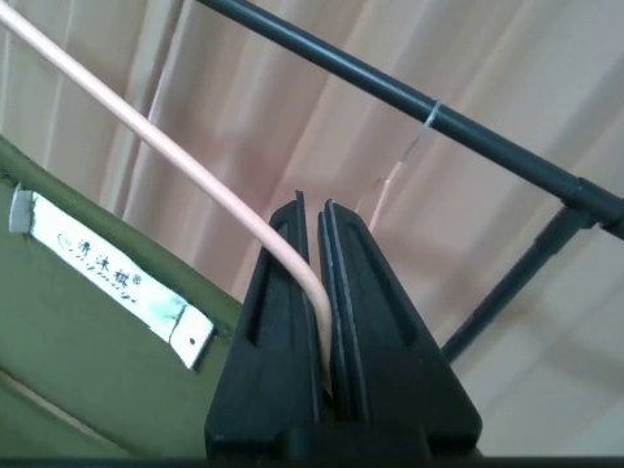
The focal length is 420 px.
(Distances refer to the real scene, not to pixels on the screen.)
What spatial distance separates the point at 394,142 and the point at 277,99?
0.203m

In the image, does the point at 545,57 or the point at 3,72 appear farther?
the point at 3,72

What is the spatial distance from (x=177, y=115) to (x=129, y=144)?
12.8 cm

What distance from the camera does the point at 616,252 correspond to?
2.250ft

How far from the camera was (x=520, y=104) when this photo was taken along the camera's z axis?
0.611 m

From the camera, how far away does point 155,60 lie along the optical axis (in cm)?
72.0

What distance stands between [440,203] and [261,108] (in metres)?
0.336

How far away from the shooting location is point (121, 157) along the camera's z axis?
81.5cm

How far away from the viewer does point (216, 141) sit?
2.488ft

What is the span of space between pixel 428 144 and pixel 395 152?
51 millimetres

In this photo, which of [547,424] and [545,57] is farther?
[547,424]

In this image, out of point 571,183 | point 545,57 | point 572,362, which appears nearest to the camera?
point 571,183

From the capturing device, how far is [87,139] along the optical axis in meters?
0.809

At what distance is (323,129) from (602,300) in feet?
1.773

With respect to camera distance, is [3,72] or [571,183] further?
[3,72]

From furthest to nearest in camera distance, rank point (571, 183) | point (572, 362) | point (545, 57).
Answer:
point (572, 362) > point (545, 57) > point (571, 183)

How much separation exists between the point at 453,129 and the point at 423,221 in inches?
15.33

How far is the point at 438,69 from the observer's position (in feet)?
2.054

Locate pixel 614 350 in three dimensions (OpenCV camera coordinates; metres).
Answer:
(0.519, 0.200, 0.757)

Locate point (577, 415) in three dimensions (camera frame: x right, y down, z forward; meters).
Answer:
(0.502, 0.343, 0.827)

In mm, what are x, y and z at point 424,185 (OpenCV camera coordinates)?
(183, -79, 707)

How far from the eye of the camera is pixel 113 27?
0.704m

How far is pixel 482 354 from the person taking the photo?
0.819 m
